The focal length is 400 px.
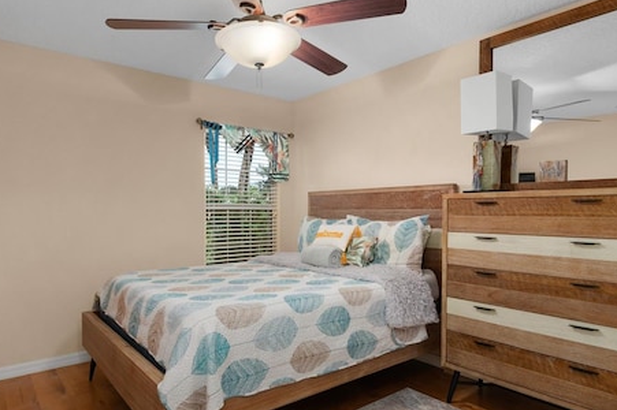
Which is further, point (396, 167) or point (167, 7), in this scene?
point (396, 167)

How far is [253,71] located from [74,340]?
274cm

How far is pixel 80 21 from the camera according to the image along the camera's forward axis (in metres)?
2.64

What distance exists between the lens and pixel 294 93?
436 cm

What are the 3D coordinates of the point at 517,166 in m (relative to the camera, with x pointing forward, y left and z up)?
(2.73, -1.35, 0.25)

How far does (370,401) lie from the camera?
2.54 meters

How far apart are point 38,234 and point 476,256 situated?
3116 mm

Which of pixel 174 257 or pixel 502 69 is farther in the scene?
pixel 174 257

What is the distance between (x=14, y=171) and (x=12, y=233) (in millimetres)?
458

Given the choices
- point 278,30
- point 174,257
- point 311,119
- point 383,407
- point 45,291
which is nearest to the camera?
point 278,30

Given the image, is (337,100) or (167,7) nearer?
(167,7)

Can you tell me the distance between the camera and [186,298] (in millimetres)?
2023

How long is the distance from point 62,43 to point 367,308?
289 cm

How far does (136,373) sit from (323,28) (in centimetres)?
237

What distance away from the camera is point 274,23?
1903 millimetres

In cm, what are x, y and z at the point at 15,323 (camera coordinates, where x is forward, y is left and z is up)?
(287, 219, -88)

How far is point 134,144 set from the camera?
11.5 feet

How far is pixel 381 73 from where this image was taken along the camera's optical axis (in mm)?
3713

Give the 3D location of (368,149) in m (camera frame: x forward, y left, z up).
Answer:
(3.83, -0.55, 0.51)

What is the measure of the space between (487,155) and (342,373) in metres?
1.63

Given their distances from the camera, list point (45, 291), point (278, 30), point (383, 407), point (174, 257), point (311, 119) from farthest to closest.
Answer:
point (311, 119)
point (174, 257)
point (45, 291)
point (383, 407)
point (278, 30)

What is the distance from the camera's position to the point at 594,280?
6.56 feet

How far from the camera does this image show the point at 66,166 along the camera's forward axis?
3.13 m
